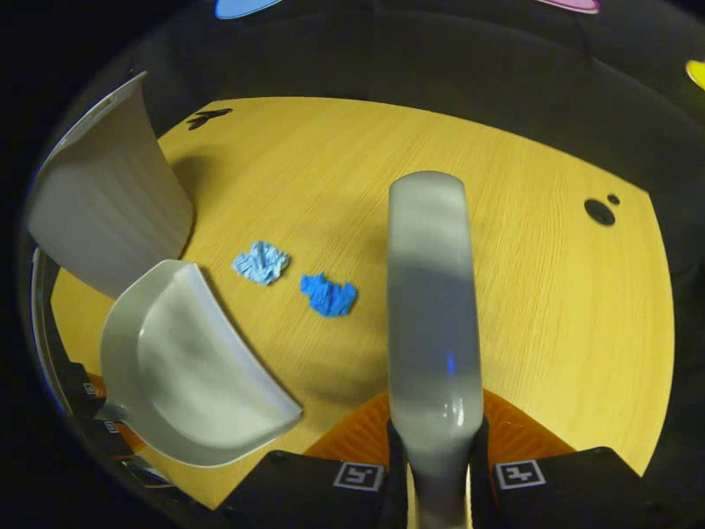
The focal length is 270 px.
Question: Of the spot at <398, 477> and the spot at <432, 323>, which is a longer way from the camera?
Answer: the spot at <432, 323>

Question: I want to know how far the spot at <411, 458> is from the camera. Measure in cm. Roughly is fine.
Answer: 8 cm

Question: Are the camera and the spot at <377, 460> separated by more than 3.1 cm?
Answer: yes

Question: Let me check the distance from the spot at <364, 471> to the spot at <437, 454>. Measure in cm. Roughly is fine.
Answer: 4 cm

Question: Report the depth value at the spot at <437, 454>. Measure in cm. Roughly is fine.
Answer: 7 cm

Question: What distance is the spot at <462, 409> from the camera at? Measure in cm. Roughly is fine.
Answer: 8 cm

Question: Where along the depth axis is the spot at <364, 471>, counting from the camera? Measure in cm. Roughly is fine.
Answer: 6 cm

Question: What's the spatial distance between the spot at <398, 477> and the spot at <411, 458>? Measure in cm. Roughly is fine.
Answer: 3 cm

